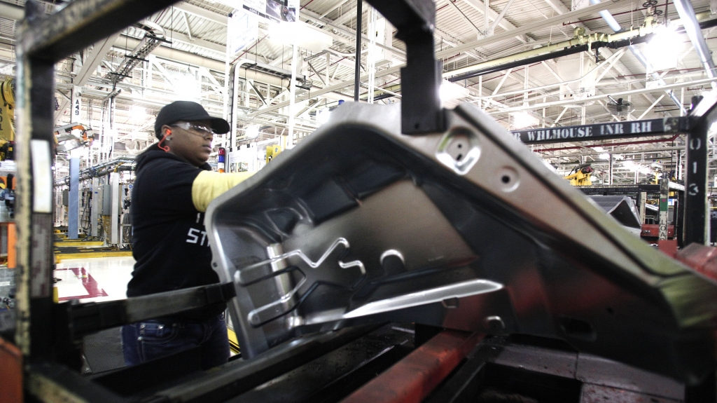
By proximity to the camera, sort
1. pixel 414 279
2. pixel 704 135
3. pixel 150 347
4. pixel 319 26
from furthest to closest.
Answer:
pixel 319 26
pixel 704 135
pixel 150 347
pixel 414 279

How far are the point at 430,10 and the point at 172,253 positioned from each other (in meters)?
1.40

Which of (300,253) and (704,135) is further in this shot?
(704,135)

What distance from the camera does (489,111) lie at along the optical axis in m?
9.83

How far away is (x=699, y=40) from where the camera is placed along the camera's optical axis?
16.6 ft

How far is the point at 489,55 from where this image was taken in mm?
8867

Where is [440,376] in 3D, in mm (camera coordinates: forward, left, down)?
(1216, -265, 561)

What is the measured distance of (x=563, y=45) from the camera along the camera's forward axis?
20.7 feet

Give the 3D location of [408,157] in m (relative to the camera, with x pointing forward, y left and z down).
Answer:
(0.96, -0.13, -0.11)

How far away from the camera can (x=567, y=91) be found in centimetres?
953

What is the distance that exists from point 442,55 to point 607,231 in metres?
6.28

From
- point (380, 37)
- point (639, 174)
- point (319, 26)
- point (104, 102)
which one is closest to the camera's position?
point (380, 37)

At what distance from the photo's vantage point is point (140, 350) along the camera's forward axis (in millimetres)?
1634

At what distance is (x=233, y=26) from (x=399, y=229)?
13.1ft

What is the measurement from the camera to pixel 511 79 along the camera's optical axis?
33.9 feet

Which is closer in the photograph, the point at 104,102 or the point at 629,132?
the point at 629,132

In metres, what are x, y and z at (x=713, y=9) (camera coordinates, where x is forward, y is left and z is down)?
(5.26, -4.95, -2.67)

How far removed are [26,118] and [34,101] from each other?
1.8 inches

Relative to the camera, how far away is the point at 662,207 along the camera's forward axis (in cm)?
439

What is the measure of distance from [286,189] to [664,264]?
1.02 m

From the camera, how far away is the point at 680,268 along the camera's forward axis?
0.66m

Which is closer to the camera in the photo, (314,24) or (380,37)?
(380,37)

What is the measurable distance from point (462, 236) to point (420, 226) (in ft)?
0.45
